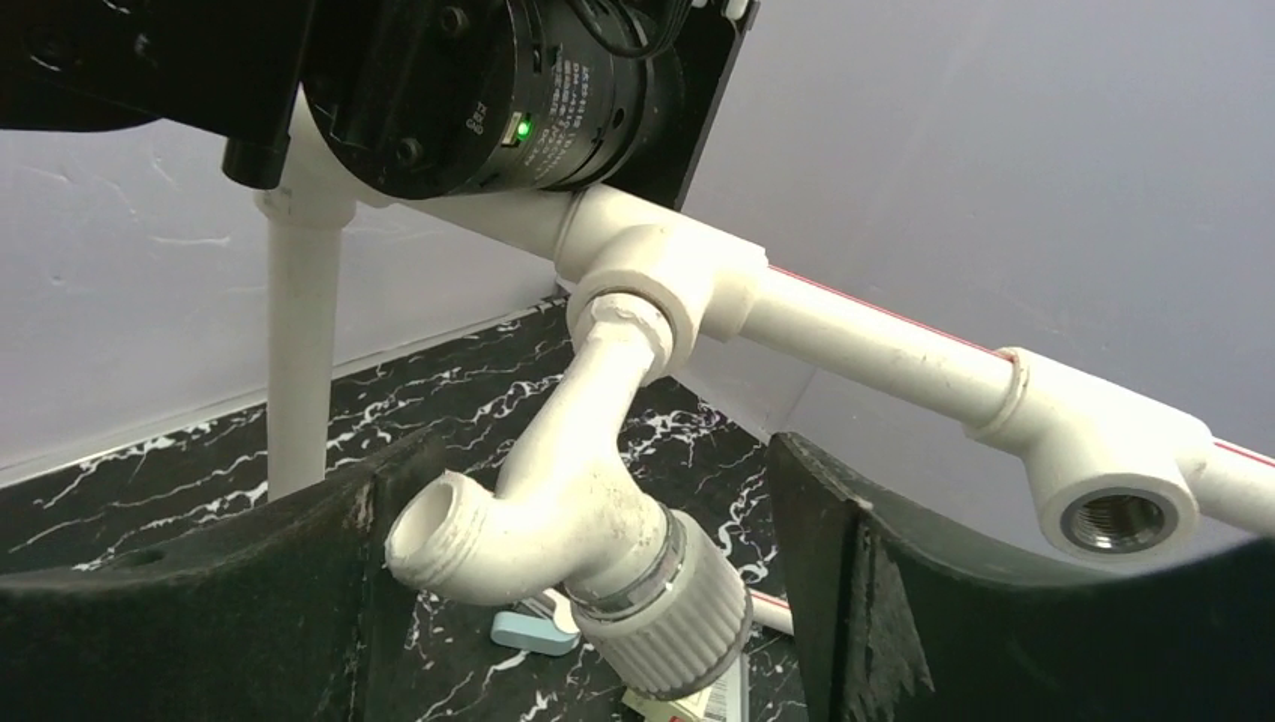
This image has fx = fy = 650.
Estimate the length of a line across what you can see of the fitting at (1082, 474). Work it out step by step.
Real size ≈ 5.5 cm
Edge pixels: (1054, 545), (1119, 386)
Size in the image = √((1119 − 1054)² + (545 − 386)²) = 172 px
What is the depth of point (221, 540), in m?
0.083
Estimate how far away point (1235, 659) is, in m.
0.039
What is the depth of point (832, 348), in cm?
20.7
